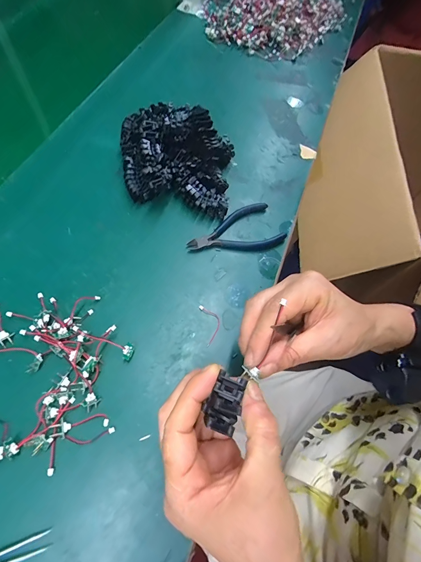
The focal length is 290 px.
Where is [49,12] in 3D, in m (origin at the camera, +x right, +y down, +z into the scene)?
(-0.636, -1.060, 1.152)

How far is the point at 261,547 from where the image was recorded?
16.2 cm

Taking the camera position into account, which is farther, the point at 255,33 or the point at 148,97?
the point at 255,33

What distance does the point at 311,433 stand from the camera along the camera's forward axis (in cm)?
35.1

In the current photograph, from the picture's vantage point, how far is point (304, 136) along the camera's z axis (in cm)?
46.5

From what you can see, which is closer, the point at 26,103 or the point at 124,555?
the point at 124,555

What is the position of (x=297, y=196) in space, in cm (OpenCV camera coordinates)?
(11.9, -11.6, 40.1)

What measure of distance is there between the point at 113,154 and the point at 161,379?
12.07 inches

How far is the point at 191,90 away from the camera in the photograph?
485 mm

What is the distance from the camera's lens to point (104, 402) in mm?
261

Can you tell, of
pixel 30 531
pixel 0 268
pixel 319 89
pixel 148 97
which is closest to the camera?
pixel 30 531

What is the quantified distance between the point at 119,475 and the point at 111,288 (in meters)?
0.172

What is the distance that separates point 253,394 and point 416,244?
340 millimetres

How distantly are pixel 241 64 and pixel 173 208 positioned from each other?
0.376 m

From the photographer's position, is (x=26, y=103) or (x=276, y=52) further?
(x=26, y=103)

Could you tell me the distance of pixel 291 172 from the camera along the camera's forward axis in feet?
1.364

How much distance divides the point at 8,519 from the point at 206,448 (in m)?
0.164

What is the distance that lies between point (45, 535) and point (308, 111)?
0.619 meters

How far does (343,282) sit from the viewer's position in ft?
1.498

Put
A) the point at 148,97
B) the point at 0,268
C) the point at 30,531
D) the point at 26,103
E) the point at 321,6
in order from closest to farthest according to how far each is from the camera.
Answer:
the point at 30,531 → the point at 0,268 → the point at 148,97 → the point at 321,6 → the point at 26,103

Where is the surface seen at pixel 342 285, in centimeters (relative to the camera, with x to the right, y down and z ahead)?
(20.7, 0.6, 45.8)

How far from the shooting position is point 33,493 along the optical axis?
229mm

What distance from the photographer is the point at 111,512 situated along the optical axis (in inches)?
9.08
